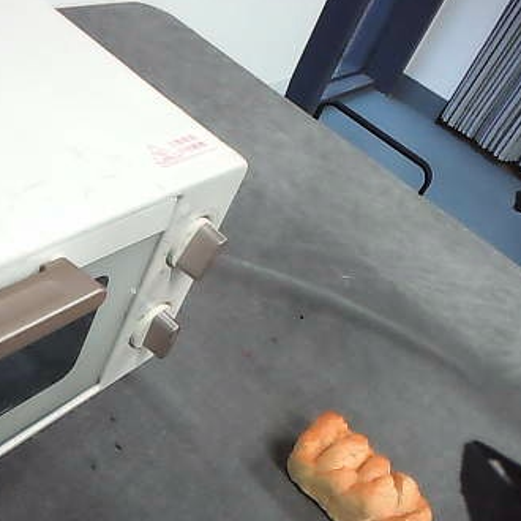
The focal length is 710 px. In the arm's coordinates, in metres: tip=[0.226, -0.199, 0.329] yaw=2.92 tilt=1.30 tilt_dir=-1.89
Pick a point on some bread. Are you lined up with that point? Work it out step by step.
Bread: at (376, 502)
Where the gripper would land, going straight down: below the picture
Error right in the picture ≈ 0.190 m
Error up in the picture ≈ 0.221 m
Picture right, in the arm's axes = (cos(yaw), sin(yaw)) = (cos(2.92), sin(2.92)) = (-0.976, 0.220)
Picture up, in the arm's axes = (-sin(yaw), cos(yaw)) = (-0.220, -0.976)
Move = error right × picture right + error up × picture up = 0.190 × (-0.976, 0.220) + 0.221 × (-0.220, -0.976) = (-0.234, -0.174) m
Goal = tip + move = (0.226, -0.199) + (-0.234, -0.174) = (-0.008, -0.373) m
Length of the move = √((-0.234)² + (-0.174)²) = 0.292 m
Lined up (within 0.02 m)? 0.292 ≥ 0.02, so no
